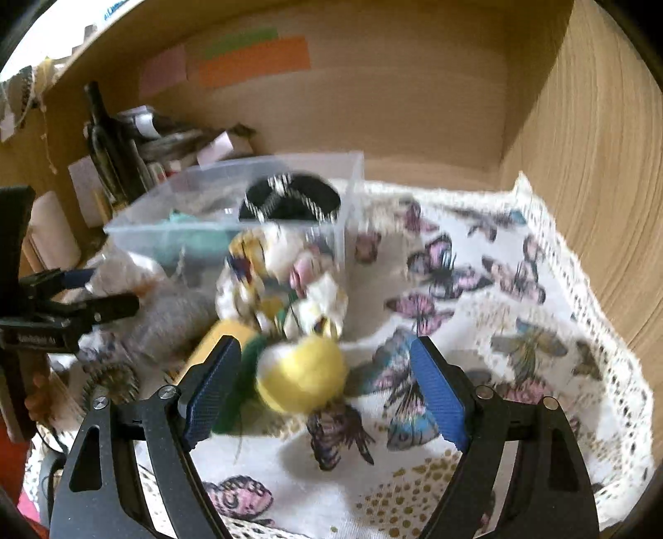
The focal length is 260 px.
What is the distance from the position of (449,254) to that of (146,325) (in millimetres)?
259

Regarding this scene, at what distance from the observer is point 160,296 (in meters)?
0.16

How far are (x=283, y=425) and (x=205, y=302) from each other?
9.9 cm

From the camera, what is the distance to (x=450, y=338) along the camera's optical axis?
15.8cm

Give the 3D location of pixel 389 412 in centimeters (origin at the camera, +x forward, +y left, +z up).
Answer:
(11.8, -3.4, -7.3)

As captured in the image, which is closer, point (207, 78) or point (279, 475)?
point (279, 475)

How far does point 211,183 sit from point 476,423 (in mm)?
388

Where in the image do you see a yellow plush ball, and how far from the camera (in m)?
[303, 372], 0.111 m

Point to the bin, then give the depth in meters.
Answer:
(232, 224), 0.161 meters

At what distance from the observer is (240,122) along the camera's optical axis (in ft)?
1.25

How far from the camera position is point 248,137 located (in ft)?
1.30

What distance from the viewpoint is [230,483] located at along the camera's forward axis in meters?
0.09

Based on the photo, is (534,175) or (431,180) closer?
(534,175)

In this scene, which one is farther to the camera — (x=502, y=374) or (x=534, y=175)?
(x=534, y=175)

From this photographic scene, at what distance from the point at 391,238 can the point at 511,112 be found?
0.988ft

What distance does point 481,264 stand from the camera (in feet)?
0.68

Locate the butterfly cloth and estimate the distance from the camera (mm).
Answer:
[497,331], 157 mm

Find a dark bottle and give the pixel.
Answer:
(103, 137)

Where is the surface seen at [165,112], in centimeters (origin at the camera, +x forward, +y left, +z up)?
(37.0, 32.7, 33.4)

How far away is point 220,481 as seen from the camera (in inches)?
3.74

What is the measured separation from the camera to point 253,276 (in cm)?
14.0
